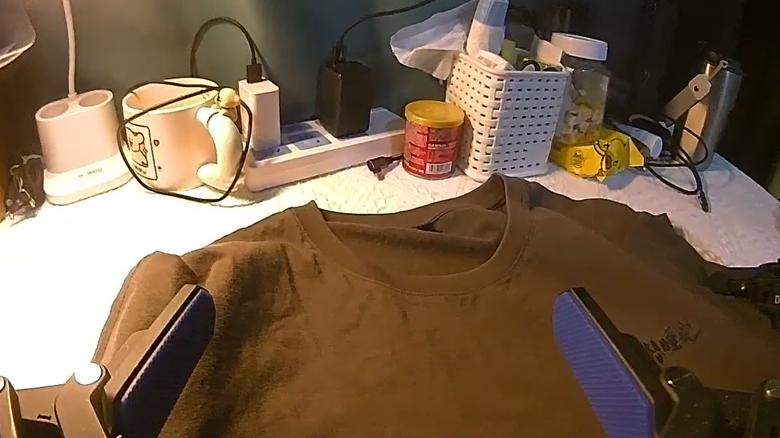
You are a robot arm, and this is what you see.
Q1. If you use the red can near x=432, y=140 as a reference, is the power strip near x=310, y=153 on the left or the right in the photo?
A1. left

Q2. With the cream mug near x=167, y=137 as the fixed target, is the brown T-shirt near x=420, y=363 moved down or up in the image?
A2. up

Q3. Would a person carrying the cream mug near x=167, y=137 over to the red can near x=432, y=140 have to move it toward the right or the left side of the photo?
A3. right

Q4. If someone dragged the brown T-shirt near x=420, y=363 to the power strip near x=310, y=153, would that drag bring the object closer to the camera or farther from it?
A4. farther

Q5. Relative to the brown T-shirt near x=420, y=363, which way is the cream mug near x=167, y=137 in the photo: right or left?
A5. left

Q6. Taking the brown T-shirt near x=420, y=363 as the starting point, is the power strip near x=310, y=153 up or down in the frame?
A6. up

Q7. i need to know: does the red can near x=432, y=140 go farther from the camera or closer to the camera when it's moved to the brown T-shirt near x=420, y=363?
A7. closer

